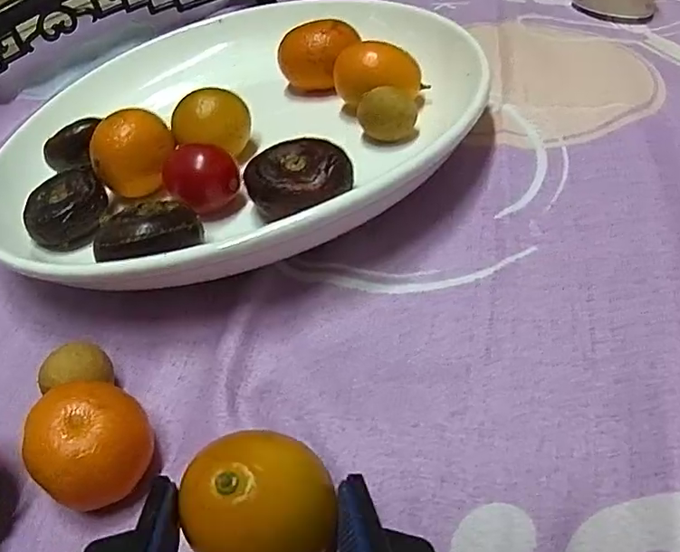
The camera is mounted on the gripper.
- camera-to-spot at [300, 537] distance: 4.1 inches
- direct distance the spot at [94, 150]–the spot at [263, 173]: 3.4 inches
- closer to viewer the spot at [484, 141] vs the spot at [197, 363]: the spot at [197, 363]
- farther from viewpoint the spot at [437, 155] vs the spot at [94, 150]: the spot at [94, 150]
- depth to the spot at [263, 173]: 7.9 inches
